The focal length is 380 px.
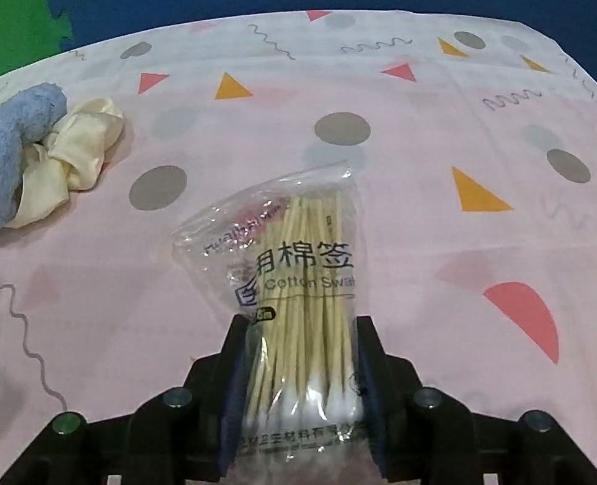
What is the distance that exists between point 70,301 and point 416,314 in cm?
14.2

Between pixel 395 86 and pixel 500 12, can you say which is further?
pixel 500 12

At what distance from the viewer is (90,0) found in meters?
0.301

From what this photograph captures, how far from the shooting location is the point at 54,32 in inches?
12.68

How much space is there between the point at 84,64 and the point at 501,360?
395 mm

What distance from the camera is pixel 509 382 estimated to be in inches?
4.39

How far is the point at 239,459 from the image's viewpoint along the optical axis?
85mm

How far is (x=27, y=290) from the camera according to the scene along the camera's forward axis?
0.471 feet

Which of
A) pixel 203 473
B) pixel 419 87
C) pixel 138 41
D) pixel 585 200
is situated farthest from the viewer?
pixel 138 41

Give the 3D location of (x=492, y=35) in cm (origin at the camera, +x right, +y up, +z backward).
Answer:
(19.7, 20.7, -30.1)

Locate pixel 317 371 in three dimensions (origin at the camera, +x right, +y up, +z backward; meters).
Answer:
(0.005, -0.033, -0.092)

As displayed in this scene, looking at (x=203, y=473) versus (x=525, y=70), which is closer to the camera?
(x=203, y=473)

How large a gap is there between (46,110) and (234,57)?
0.152 m

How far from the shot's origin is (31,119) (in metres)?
0.161

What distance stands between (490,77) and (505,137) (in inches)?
3.37

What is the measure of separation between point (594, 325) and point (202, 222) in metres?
0.177

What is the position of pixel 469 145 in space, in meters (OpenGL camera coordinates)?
(0.097, 0.054, -0.192)

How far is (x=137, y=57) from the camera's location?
283 millimetres

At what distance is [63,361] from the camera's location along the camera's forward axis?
0.123 metres

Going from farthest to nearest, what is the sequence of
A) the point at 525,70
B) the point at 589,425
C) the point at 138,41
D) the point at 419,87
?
the point at 138,41
the point at 525,70
the point at 419,87
the point at 589,425

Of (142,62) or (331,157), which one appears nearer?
(331,157)

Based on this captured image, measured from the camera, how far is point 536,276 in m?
0.137

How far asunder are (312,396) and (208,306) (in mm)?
64
